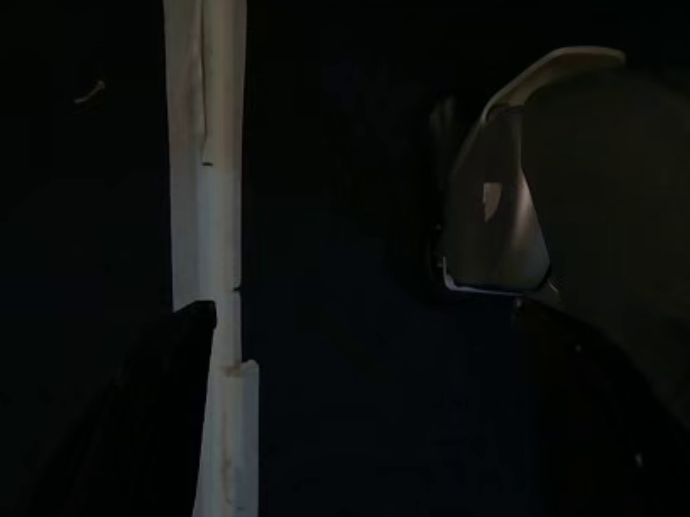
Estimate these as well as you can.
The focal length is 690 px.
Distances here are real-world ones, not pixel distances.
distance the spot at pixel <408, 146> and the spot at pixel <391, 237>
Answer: Roughly 7.9 centimeters
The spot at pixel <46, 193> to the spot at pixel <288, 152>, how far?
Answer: Roughly 20.3 centimeters
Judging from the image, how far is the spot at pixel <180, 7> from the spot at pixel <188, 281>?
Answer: Roughly 22.6 centimeters
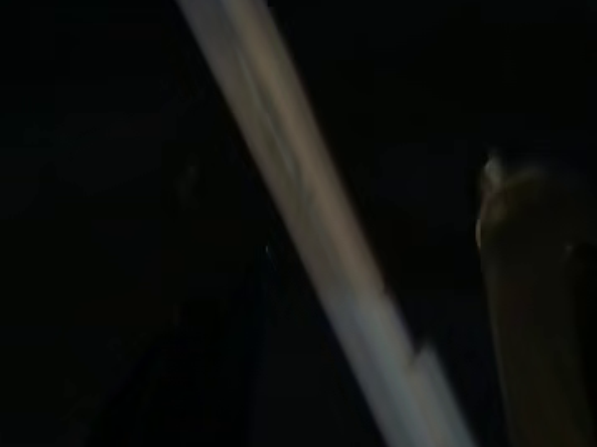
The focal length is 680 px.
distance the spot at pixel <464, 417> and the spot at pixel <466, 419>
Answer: Roughly 0.2 centimeters
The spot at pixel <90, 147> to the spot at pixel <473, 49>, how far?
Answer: Roughly 33.7 centimeters
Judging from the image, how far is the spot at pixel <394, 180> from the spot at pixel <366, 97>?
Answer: Roughly 7.5 centimeters
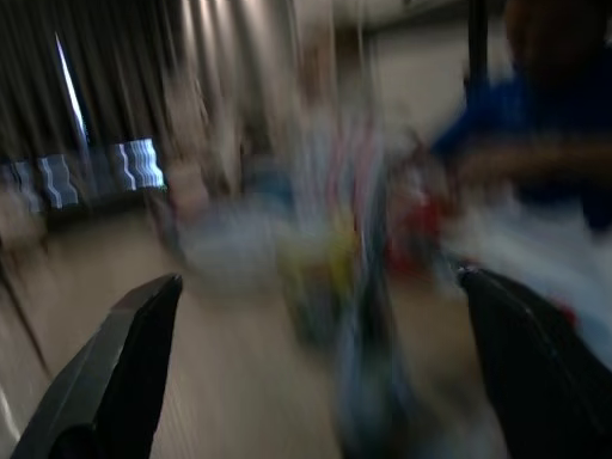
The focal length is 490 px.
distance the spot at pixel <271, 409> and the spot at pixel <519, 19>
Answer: Roughly 68.6 centimeters
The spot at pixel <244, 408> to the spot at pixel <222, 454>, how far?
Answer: Roughly 6.6 centimeters
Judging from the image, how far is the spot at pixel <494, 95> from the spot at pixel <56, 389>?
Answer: Roughly 93.8 centimeters
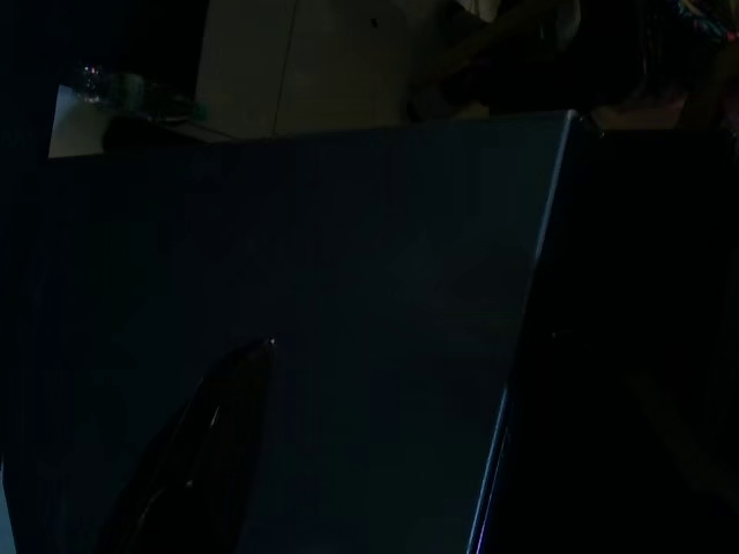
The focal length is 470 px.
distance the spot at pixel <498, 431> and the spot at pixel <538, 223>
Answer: Roughly 6.5 centimeters
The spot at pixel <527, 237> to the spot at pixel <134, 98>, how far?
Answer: Roughly 80.5 centimeters
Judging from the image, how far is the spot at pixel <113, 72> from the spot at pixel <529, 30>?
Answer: Roughly 77.8 centimeters
